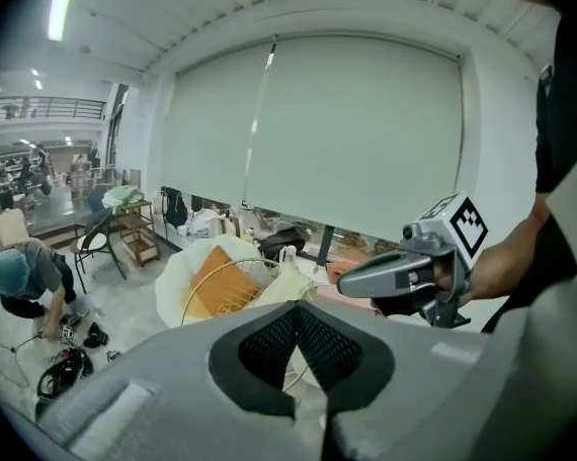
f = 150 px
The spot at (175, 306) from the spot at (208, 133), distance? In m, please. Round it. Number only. 1.7
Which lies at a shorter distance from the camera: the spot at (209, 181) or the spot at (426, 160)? spot at (426, 160)
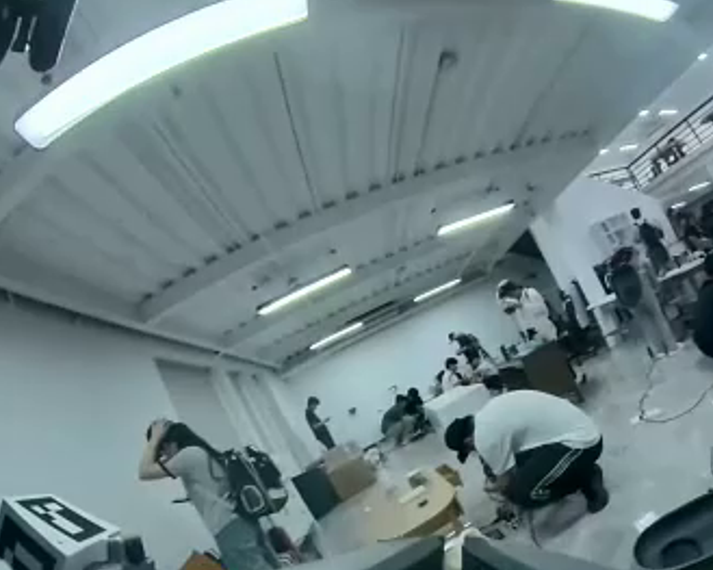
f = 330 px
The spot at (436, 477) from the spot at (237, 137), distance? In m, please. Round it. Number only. 2.5
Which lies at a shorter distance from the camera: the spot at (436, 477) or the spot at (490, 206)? spot at (436, 477)
